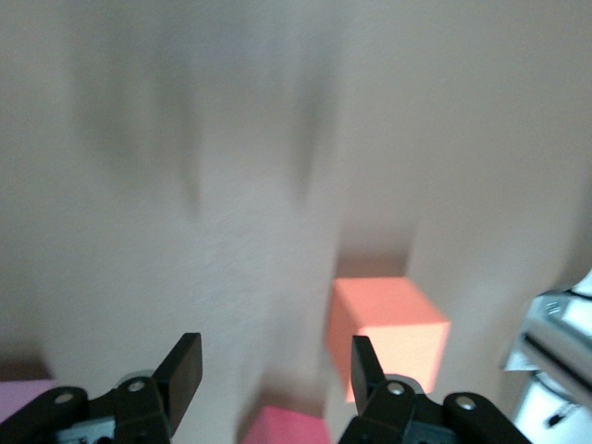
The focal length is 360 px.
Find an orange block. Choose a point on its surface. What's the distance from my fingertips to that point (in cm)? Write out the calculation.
Where the fingertips would meet: pixel (276, 361), depth ~ 16.4 cm
Orange block: pixel (387, 310), depth ~ 24.0 cm
Ahead = object depth - fingertip depth = 24.0 - 16.4 = 7.6 cm
Right of the fingertips ~ 7.0 cm
Down from the fingertips ~ -0.5 cm
Total distance = sqrt(ahead**2 + right**2 + down**2) = sqrt(7.6**2 + 7.0**2 + (-0.5)**2) = 10.3 cm
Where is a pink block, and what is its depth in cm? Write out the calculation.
Pixel: (278, 425)
Edge pixels: (252, 425), (325, 425)
Span in pixels = 325 - 252 = 73 px
Real span ~ 6.3 cm
Distance = focal length * real span / span in pixels = 360 * 6.3 / 73 = 31.1 cm
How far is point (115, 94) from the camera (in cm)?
20.3
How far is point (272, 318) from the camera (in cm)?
27.3
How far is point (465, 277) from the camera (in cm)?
29.5
